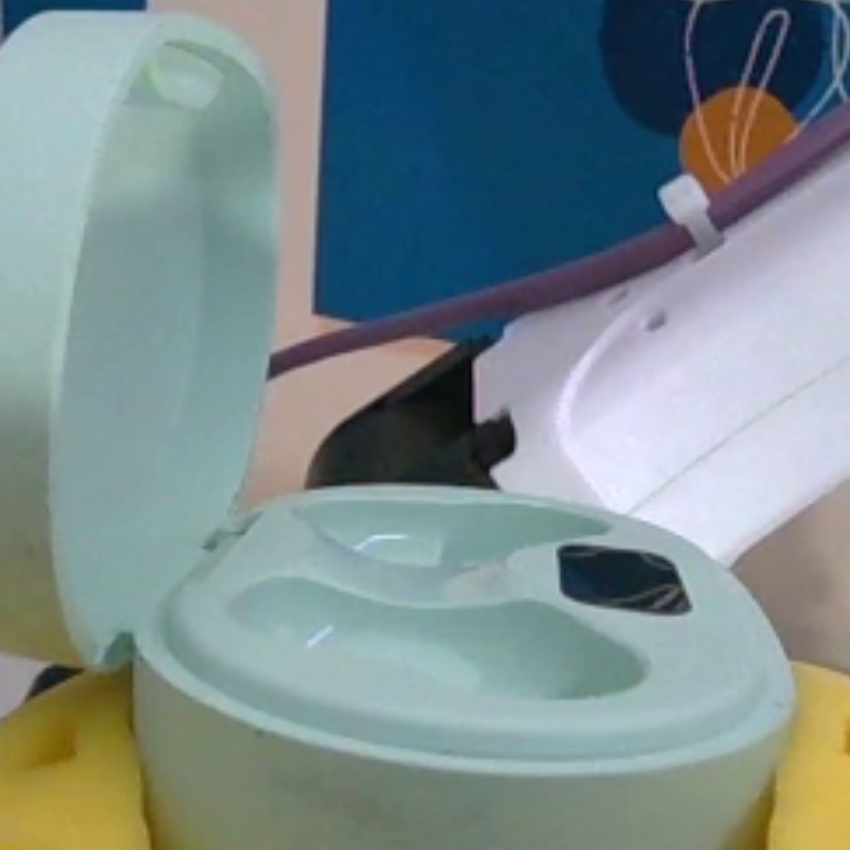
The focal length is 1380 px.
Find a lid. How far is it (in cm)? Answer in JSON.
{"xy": [113, 376], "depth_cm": 9.7}
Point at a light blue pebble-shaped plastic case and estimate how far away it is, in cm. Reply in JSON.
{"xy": [463, 729], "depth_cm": 6.7}
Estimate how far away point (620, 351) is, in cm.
27.0
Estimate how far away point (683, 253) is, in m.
0.278
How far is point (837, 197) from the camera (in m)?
0.260
